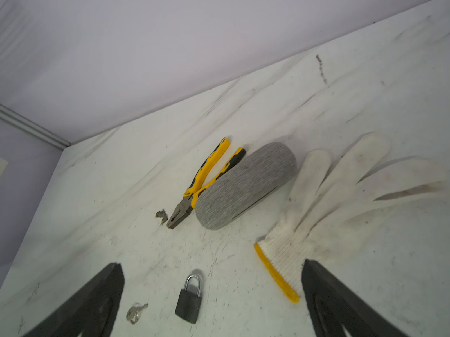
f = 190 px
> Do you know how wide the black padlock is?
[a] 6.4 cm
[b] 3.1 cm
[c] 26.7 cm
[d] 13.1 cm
b
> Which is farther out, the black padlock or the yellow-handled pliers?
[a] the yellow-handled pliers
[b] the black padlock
a
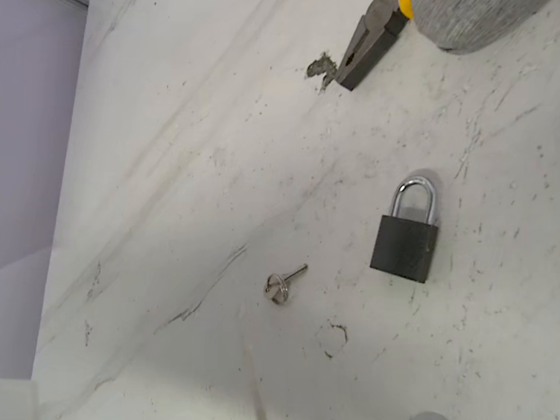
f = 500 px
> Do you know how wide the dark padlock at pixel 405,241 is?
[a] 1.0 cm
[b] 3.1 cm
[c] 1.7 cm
b
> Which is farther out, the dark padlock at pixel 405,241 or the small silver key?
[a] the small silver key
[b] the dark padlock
a
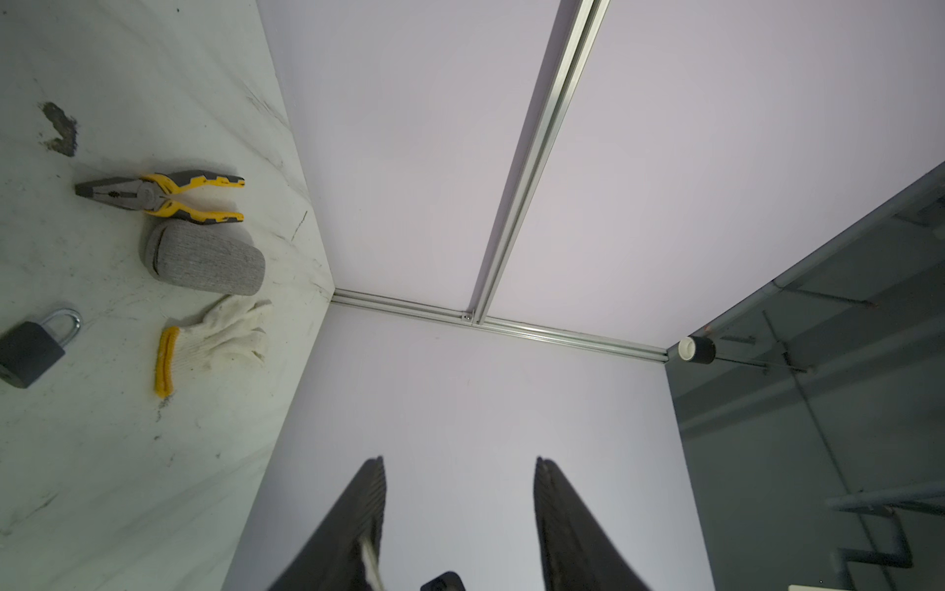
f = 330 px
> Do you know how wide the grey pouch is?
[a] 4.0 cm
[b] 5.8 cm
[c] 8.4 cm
b
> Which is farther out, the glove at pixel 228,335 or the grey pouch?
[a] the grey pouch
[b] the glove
b
